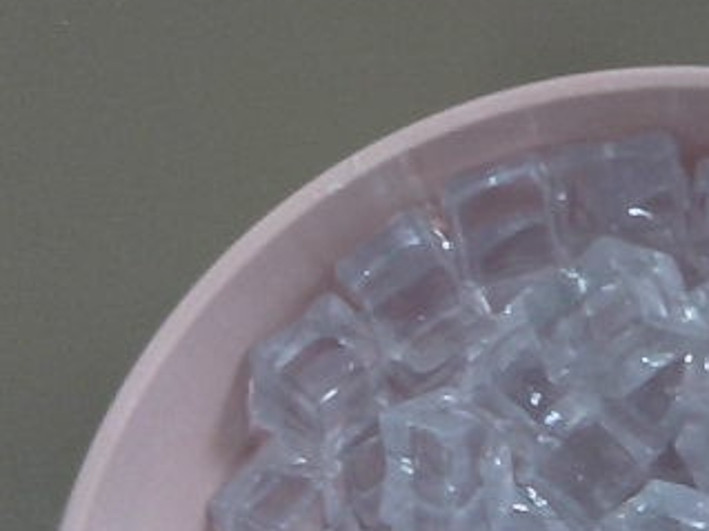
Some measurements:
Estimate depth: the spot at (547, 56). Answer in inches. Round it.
9 in
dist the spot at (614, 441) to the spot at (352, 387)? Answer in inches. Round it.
2 in
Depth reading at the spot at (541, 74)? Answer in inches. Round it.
9 in
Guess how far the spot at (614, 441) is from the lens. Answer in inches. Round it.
8 in
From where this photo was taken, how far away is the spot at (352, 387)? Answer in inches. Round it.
8 in
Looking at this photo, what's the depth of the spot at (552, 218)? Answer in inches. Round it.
8 in
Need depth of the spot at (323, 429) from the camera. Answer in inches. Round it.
8 in
